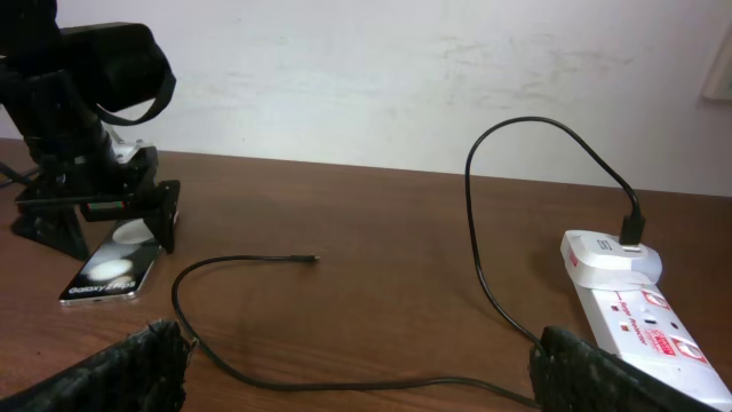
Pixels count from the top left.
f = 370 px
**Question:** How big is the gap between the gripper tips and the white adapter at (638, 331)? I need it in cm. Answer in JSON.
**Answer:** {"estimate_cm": 30}

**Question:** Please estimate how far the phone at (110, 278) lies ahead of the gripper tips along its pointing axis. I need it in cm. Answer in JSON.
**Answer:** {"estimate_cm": 23}

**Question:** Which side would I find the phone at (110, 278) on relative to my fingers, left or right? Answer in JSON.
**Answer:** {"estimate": "left"}

